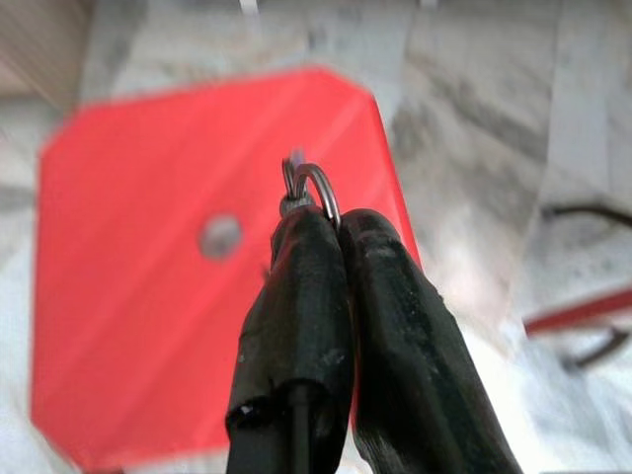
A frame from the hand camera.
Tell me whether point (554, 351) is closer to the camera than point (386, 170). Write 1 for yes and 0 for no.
0
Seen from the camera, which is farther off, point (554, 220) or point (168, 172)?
My answer is point (554, 220).
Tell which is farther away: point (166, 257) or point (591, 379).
My answer is point (591, 379).
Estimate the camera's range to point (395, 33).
That's 89 cm.
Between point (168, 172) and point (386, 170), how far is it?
About 16 cm, straight-line.
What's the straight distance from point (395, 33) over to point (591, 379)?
I get 78 cm.
